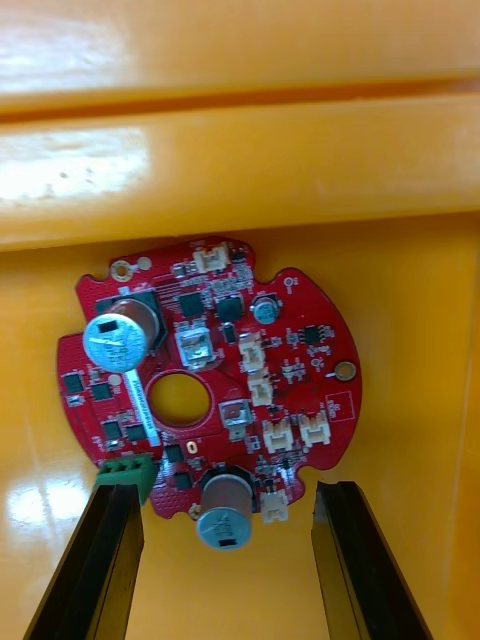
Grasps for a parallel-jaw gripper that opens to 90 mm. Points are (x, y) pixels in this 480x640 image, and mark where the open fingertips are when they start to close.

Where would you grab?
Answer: [[186, 518], [344, 411]]

